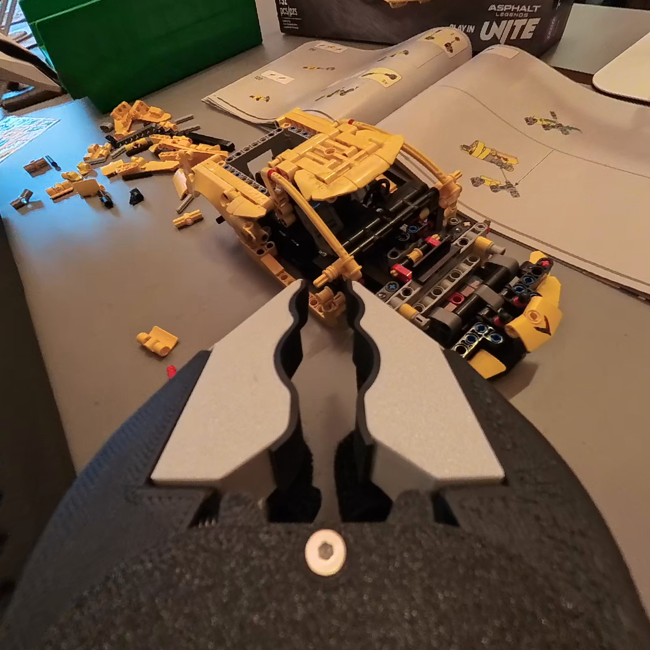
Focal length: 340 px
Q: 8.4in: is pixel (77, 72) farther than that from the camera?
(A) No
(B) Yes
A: B
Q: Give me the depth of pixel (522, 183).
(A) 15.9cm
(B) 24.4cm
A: B
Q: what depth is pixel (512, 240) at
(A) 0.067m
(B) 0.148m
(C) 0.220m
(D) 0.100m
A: C
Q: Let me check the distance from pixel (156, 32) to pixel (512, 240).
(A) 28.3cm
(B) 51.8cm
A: B
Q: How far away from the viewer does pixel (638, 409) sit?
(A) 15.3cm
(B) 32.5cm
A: A
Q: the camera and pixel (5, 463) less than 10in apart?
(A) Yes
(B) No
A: A
